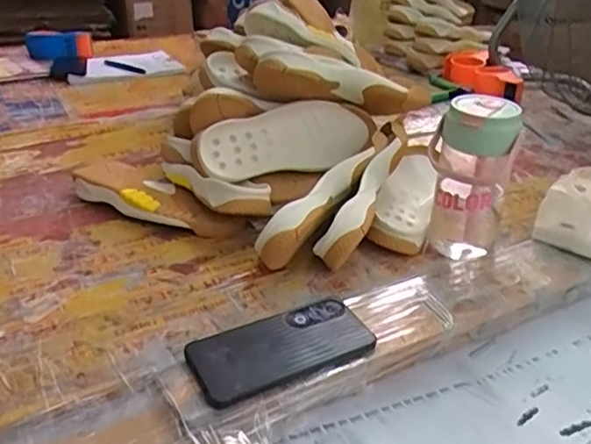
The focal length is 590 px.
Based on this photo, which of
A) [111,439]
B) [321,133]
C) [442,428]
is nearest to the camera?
[111,439]

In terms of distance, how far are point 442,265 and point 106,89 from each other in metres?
0.90

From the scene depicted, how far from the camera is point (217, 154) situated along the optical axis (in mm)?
774

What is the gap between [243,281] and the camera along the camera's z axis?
2.208 ft

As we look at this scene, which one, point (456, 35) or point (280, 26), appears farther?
point (456, 35)

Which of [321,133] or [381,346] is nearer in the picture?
[381,346]

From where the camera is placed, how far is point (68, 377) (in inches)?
21.05

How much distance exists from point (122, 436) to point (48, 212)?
0.41m

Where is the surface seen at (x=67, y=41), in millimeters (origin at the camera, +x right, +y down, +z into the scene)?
(-603, -477, 1571)

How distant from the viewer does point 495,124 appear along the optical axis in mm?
641

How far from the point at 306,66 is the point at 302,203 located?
19.9 centimetres

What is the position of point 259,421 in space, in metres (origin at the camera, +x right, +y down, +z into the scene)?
(-0.030, 0.168, 0.501)

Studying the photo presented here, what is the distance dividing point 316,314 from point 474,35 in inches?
44.56

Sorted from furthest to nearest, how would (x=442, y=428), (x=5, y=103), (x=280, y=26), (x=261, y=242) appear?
(x=5, y=103)
(x=280, y=26)
(x=261, y=242)
(x=442, y=428)

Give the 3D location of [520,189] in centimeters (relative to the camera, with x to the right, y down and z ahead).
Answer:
(34.6, -4.9, 91.3)

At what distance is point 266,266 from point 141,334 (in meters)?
0.16

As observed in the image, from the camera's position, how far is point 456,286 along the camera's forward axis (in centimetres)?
66.0

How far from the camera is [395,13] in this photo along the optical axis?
4.902 feet

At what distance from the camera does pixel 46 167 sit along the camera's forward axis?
925 mm

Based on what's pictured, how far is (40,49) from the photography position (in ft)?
5.17

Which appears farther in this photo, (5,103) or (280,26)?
(5,103)

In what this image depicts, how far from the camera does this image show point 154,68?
4.929ft

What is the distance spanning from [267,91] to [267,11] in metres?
0.20
